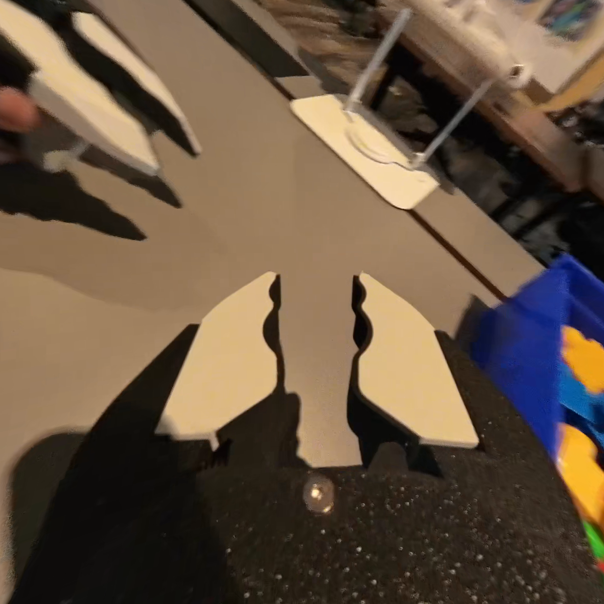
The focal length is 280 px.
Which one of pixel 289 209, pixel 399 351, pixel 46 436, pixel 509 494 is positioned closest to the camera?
pixel 509 494

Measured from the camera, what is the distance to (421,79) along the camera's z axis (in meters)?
1.387

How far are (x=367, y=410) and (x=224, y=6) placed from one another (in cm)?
67.0

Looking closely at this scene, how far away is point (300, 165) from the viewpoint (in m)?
0.343

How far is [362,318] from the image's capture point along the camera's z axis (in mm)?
96

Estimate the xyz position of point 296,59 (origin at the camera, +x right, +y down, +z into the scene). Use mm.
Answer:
(-8, -416, 478)

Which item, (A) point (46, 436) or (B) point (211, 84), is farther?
(B) point (211, 84)

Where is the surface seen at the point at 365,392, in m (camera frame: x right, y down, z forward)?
(0.016, 0.022, 0.070)

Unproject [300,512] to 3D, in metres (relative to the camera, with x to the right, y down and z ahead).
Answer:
(0.000, 0.034, 0.047)

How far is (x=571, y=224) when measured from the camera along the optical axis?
5.253 ft

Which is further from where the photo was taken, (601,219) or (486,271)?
(601,219)

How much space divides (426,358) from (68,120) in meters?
0.192

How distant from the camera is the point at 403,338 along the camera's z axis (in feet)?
0.281

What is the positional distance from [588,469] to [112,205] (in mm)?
385

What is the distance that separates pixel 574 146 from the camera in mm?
1443

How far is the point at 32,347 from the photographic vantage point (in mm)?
170

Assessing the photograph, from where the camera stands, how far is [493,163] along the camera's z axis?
2.965m

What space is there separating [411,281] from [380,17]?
5.244 ft

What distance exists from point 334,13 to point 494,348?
4.687 meters

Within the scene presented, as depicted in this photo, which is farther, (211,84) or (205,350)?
(211,84)

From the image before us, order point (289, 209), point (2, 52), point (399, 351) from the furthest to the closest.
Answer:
1. point (289, 209)
2. point (2, 52)
3. point (399, 351)

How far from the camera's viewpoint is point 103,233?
0.216 metres

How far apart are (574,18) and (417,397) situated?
18.10 inches
